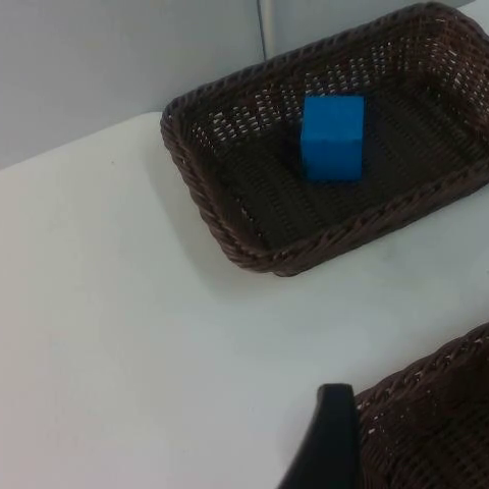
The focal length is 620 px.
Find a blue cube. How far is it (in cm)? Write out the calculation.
Position in the image: (332, 138)
Opposite edges: (332, 95), (332, 180)
Apparent size = 180 - 95 = 85 px
Physical size ≈ 7.0 cm
Distance from the camera = focal length · physical size / apparent size = 620 · 7.0 / 85 = 51.1 cm
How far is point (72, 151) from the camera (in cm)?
59.4
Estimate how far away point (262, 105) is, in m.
0.552
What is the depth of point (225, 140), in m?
0.553
